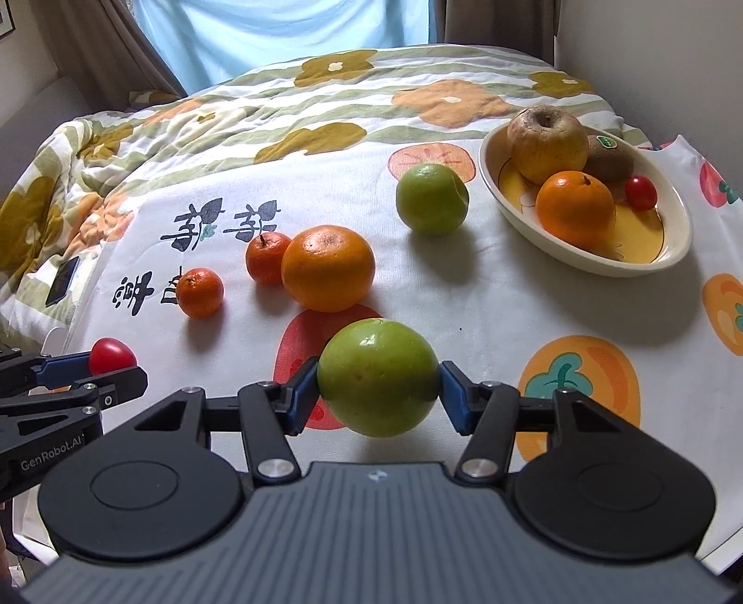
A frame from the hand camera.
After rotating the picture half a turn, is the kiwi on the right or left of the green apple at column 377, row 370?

Left.

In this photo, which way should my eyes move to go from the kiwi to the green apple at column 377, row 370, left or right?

Left.

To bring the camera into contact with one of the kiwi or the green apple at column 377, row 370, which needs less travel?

The green apple.

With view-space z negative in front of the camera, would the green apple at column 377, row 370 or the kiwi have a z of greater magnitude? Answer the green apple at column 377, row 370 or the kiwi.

The kiwi.

